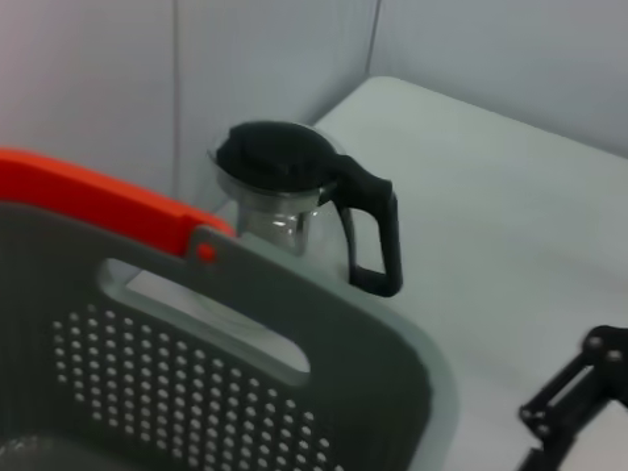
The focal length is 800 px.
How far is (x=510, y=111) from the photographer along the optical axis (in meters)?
0.844

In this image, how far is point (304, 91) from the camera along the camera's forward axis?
29.36 inches

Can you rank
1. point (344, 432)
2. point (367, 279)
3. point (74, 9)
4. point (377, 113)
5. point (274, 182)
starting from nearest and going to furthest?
point (344, 432), point (74, 9), point (274, 182), point (367, 279), point (377, 113)

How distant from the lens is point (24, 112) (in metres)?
0.426

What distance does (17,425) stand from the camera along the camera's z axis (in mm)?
455

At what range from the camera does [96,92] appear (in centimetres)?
46.6

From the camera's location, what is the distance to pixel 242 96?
63.1cm

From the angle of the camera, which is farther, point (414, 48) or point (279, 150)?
point (414, 48)

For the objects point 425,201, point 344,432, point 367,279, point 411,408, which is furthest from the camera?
point 425,201

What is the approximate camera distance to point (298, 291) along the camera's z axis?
1.075ft

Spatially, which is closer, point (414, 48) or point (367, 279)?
point (367, 279)

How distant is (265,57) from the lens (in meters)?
0.644

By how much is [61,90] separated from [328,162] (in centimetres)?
16.8

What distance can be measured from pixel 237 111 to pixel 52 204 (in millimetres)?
281

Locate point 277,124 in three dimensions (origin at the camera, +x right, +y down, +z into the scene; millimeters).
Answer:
(-25, -75, 540)

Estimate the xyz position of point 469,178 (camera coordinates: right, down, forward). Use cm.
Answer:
(14.3, -5.3, 73.7)

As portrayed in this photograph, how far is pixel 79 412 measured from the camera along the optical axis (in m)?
0.446

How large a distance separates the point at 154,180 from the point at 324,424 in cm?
25.6

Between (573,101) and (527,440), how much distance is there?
417 mm

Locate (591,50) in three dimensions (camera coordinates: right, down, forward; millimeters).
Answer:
(267, -178, 772)

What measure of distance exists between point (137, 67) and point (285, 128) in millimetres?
104

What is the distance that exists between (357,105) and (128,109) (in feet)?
1.166

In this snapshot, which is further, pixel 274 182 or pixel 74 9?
pixel 274 182
